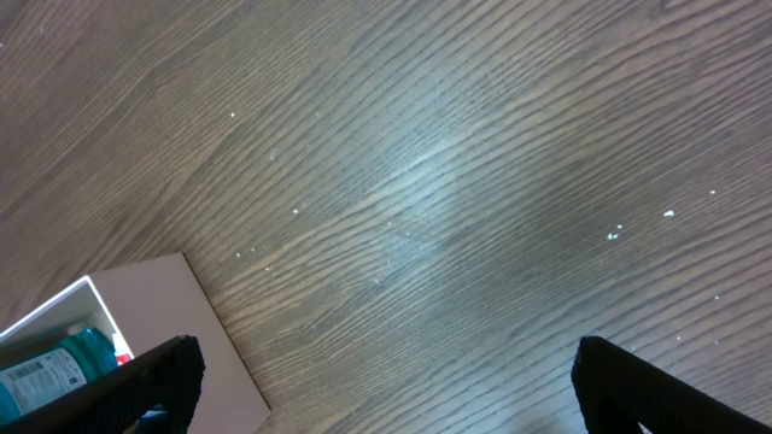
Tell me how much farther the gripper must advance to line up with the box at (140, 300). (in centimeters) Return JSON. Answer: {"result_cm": 19.1}
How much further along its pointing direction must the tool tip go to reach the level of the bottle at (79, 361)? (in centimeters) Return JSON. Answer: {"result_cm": 21.8}
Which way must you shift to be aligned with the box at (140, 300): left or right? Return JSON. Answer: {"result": "left"}
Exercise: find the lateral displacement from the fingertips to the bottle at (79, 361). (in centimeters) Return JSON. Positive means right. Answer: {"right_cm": -30.5}
